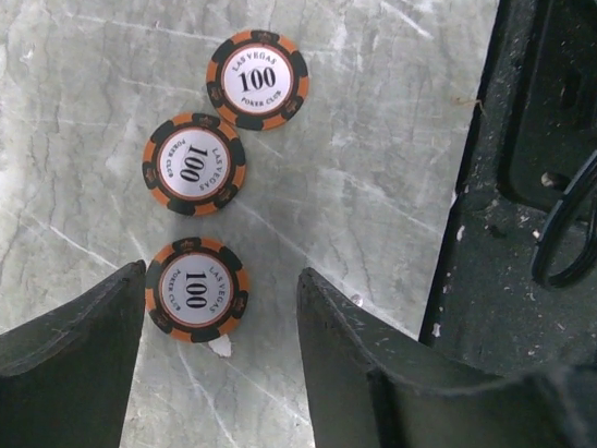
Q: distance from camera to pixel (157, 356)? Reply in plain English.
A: 17.5 cm.
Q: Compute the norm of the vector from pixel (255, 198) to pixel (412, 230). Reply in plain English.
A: Roughly 6.2 cm.
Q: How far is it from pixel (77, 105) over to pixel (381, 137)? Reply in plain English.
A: My estimate is 12.1 cm.
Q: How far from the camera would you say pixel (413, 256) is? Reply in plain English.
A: The depth is 18.9 cm.
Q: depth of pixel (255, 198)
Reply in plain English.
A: Somewhere near 18.3 cm.
